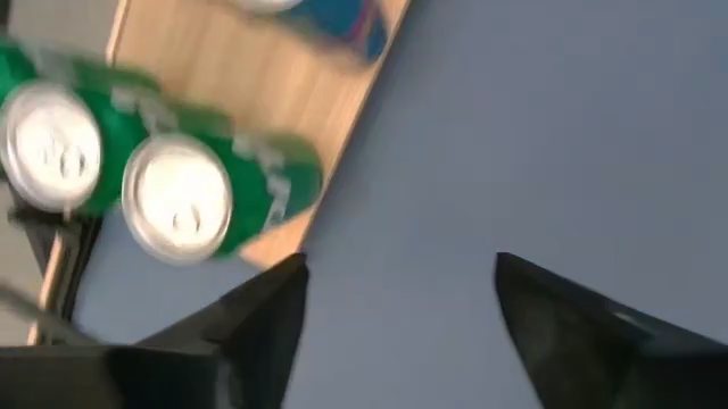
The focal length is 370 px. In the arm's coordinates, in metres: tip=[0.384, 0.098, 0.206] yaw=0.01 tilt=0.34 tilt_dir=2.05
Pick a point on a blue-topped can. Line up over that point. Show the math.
Blue-topped can: pixel (345, 23)
Going straight down, the gripper lands at: (418, 220)
Error right in the picture ≈ -0.028 m
Error up in the picture ≈ 0.097 m
Picture right, in the arm's axes = (cos(yaw), sin(yaw)) = (cos(0.01), sin(0.01)) = (1.000, 0.010)
Picture up, in the arm's axes = (-sin(yaw), cos(yaw)) = (-0.010, 1.000)
Move = error right * picture right + error up * picture up = -0.028 * (1.000, 0.010) + 0.097 * (-0.010, 1.000) = (-0.029, 0.097) m
New position = tip + move = (0.384, 0.098) + (-0.029, 0.097) = (0.355, 0.195) m
Length of the move = sqrt((-0.029)^2 + 0.097^2) = 0.101 m
Lined up already (within 0.02 m)? 0.101 >= 0.02, so no
